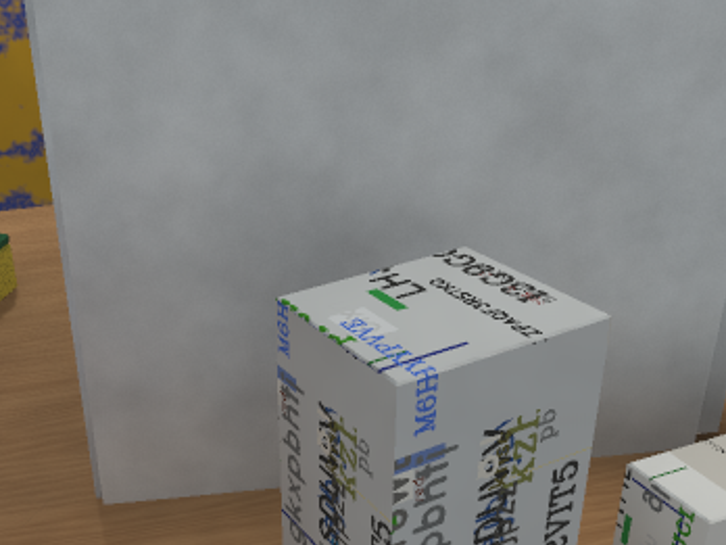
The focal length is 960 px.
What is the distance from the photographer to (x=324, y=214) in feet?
1.248

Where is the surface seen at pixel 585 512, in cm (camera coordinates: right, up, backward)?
(9.2, -10.1, -41.9)

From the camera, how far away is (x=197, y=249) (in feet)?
1.227

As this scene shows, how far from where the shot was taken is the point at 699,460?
0.378m

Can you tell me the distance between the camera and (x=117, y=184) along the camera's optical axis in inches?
14.04

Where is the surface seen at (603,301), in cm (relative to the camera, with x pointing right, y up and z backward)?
(9.8, -1.3, -42.4)

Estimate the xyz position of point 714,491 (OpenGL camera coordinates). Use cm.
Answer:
(12.2, -7.8, -36.0)

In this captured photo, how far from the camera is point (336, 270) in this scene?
39.1cm

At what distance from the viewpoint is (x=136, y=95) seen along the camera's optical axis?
346mm

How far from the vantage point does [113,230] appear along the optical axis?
363mm

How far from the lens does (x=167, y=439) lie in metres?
0.405

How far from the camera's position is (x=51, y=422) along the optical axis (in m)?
0.471
